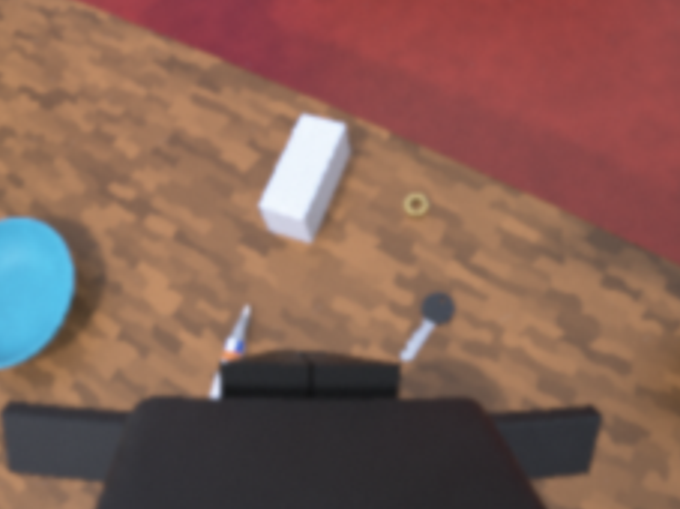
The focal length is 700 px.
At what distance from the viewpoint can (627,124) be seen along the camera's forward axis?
1.540 meters

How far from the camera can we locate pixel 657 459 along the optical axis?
1.380 feet

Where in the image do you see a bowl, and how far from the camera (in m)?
(4, 294), 0.519 m

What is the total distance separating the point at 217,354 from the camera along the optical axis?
1.597ft

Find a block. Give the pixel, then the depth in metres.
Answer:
(307, 178), 0.493 metres

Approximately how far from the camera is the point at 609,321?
1.524 ft

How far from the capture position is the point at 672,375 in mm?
442

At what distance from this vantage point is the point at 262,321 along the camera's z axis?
494 mm

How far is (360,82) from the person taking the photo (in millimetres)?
1674

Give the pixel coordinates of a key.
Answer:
(432, 318)

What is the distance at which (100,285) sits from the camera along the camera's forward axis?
51.9cm
